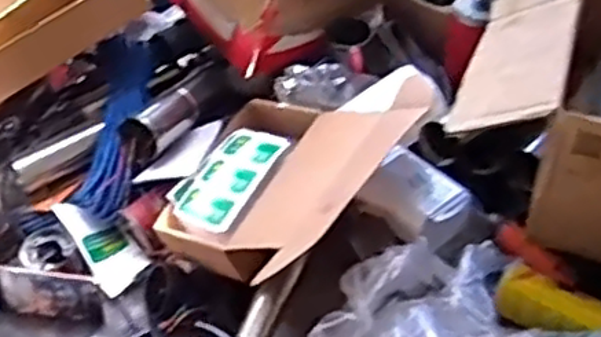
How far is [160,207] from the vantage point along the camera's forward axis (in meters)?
1.151

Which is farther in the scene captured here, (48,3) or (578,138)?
(48,3)

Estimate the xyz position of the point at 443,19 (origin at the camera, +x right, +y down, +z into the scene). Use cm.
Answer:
(22.5, -23.4, 124.6)

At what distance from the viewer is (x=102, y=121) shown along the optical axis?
4.132 ft

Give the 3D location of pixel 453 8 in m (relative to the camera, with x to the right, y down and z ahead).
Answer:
(0.227, -0.238, 1.177)

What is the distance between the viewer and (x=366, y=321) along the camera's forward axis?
87.6 centimetres

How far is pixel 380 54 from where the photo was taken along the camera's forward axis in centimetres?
129.7

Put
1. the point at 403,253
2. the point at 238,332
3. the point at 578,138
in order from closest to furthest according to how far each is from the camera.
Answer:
the point at 578,138 → the point at 403,253 → the point at 238,332

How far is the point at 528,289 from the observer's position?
3.044 feet

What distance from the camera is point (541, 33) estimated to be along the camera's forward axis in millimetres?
943

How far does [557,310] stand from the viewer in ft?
3.010

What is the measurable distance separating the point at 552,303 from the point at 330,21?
1.766 feet

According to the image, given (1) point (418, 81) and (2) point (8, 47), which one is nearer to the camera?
(1) point (418, 81)

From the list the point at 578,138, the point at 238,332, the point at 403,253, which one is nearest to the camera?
the point at 578,138

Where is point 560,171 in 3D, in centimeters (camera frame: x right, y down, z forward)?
(28.4, 0.3, 87.4)

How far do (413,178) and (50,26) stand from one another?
65.0 cm

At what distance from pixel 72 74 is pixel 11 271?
464mm

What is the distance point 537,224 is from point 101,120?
0.700 meters

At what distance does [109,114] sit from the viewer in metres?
1.249

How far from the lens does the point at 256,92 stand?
130.1 centimetres

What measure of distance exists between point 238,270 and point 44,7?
21.65 inches

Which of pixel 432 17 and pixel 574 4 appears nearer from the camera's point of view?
pixel 574 4

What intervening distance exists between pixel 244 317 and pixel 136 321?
176 millimetres
